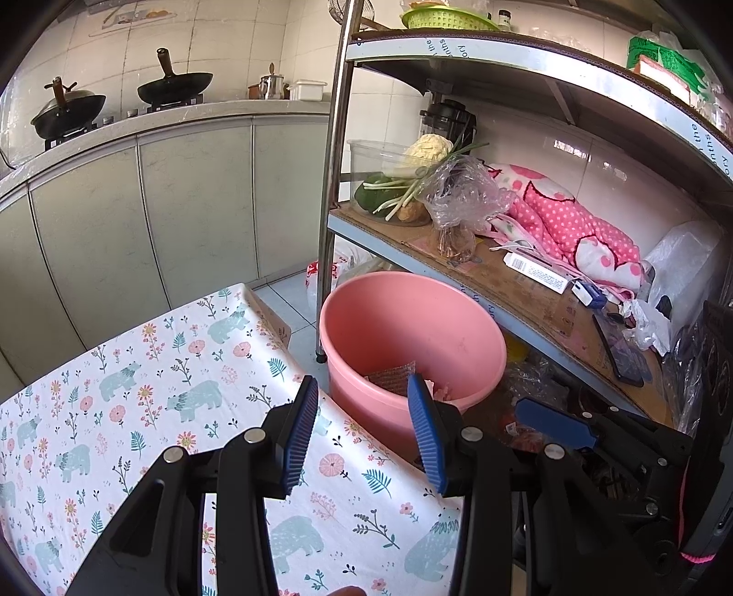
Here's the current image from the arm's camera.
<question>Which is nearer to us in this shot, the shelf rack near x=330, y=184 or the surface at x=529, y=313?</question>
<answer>the surface at x=529, y=313</answer>
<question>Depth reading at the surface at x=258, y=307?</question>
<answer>around 37.5 centimeters</answer>
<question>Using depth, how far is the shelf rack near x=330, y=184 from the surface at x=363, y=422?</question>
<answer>around 49.3 centimeters</answer>
